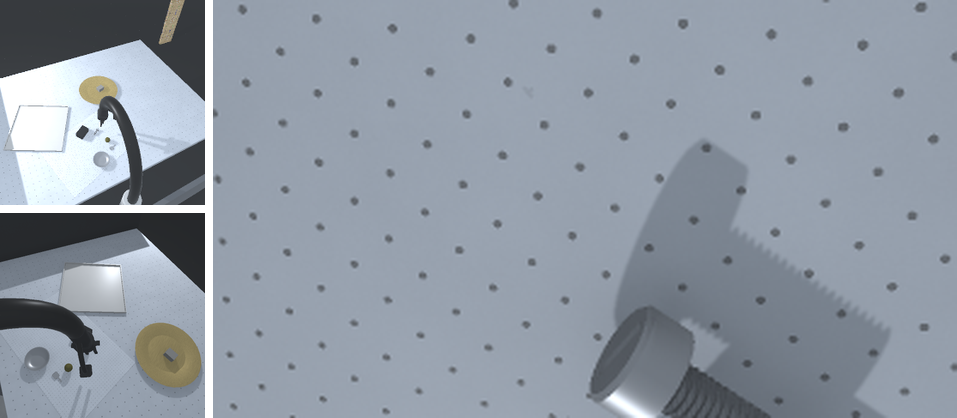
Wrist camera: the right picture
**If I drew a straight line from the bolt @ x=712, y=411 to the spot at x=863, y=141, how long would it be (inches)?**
2.0 inches

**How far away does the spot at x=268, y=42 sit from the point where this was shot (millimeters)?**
150 millimeters

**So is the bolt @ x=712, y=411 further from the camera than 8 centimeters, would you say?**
yep

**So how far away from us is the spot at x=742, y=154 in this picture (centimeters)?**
14.9 centimeters

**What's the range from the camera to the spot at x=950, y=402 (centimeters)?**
16.5 centimeters

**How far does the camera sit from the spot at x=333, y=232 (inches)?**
6.5 inches

